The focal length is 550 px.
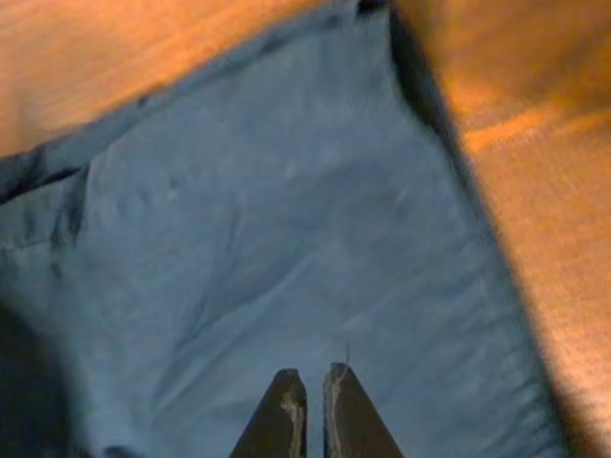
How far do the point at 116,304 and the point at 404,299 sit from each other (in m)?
0.177

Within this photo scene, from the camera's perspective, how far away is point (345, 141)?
26.7 centimetres

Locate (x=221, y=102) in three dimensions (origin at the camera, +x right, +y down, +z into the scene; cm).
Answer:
(-4.5, -6.8, 29.6)

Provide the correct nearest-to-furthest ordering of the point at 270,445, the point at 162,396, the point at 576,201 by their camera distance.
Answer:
the point at 270,445 < the point at 576,201 < the point at 162,396

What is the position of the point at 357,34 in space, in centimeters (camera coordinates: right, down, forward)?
(2.5, -9.3, 25.9)

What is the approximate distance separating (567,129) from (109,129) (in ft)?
0.843

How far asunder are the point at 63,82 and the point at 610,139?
1.060 feet

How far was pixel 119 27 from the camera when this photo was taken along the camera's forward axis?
1.120 feet

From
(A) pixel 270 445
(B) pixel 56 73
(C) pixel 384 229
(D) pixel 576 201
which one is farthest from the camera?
(B) pixel 56 73

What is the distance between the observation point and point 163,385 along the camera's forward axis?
1.035 feet

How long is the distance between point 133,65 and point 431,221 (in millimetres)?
208

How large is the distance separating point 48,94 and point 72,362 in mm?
177

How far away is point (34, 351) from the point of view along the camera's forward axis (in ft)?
1.161

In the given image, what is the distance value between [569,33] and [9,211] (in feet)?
1.149

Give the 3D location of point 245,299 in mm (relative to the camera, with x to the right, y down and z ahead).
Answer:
(-32, 37, 294)

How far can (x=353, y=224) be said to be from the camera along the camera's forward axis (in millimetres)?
267

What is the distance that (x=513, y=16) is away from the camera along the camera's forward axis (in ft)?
0.778

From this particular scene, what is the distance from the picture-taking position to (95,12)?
0.351 metres

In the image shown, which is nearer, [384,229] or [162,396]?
[384,229]

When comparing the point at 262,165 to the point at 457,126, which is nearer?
the point at 457,126

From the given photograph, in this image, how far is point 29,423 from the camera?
341mm

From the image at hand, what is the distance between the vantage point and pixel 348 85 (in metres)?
0.260

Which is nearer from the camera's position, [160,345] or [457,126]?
[457,126]
